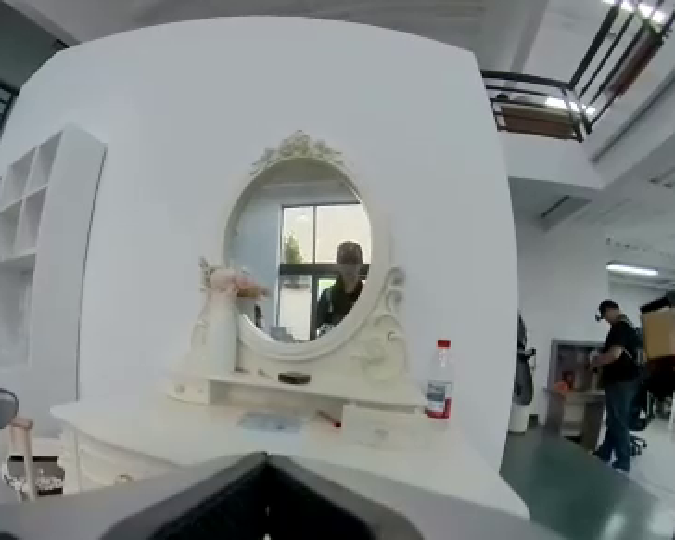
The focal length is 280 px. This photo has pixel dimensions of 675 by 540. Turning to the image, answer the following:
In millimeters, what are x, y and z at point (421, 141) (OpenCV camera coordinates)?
(270, -402, 879)

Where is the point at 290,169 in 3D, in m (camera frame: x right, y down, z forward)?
(-0.143, -0.326, 0.893)

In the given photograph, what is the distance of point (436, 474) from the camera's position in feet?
1.306

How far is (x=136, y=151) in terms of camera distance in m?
1.016

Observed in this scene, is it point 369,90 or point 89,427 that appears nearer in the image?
point 89,427

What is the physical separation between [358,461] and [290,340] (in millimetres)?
419

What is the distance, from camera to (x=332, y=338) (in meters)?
0.744

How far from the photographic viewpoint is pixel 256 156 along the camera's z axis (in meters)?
0.912

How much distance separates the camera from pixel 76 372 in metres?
0.849

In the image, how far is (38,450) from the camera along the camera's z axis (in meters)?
0.501

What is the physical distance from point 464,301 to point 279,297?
536 mm

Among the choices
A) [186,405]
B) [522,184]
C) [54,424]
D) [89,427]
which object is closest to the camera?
[89,427]

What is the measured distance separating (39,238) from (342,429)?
130.7cm

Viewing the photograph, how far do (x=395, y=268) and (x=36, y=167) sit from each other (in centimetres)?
166.0

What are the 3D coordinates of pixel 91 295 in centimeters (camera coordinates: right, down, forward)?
(-102.5, 7.1, 90.2)

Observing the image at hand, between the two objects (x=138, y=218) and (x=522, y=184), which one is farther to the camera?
(x=522, y=184)

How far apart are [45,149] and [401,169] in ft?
5.208

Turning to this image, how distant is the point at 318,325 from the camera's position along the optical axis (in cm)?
80.8

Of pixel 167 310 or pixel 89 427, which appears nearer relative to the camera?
pixel 89 427

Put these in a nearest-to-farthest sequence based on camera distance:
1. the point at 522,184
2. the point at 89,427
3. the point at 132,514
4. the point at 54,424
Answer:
the point at 132,514
the point at 89,427
the point at 54,424
the point at 522,184

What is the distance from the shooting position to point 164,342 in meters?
0.815

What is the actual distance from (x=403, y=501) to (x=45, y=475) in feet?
3.774

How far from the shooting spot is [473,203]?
2.721ft
